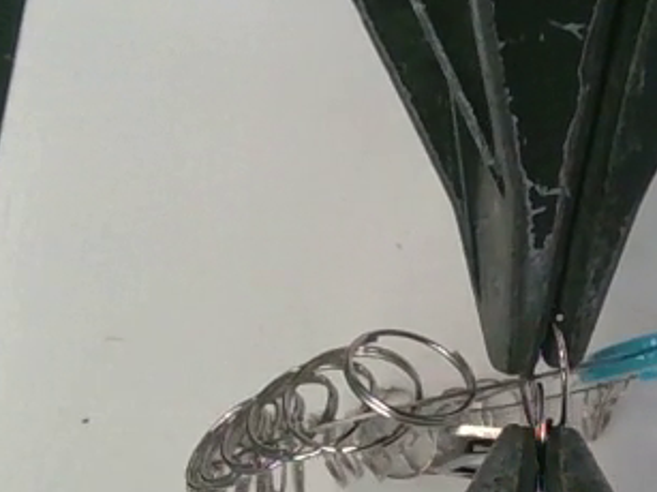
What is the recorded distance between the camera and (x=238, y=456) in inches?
11.47

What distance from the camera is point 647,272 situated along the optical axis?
0.32 m

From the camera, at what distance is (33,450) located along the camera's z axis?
290 millimetres

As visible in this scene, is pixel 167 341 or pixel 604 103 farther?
pixel 167 341

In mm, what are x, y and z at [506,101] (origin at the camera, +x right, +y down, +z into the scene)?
(22, -17, 111)

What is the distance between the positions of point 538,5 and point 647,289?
0.780ft

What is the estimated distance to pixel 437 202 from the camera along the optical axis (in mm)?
315

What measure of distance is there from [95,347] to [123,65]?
8.8 centimetres

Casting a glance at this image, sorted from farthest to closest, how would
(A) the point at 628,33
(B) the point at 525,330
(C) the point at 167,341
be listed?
(C) the point at 167,341 > (B) the point at 525,330 > (A) the point at 628,33

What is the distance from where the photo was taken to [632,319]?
315 millimetres

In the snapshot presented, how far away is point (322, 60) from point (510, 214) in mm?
204

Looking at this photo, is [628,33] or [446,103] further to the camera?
[446,103]

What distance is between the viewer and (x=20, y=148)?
1.006ft

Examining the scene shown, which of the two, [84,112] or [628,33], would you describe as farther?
[84,112]

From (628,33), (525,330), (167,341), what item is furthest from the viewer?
(167,341)

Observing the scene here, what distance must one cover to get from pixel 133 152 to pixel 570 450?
0.21 meters

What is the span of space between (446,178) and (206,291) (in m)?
0.16

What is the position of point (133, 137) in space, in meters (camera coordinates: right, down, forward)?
(-0.057, -0.032, 0.310)

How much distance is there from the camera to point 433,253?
312mm

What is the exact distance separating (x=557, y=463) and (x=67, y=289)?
0.21 meters

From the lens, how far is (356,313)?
30.6cm

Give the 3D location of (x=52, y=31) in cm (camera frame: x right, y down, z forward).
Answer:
(-8.0, -6.4, 31.4)

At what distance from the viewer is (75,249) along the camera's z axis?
302 millimetres
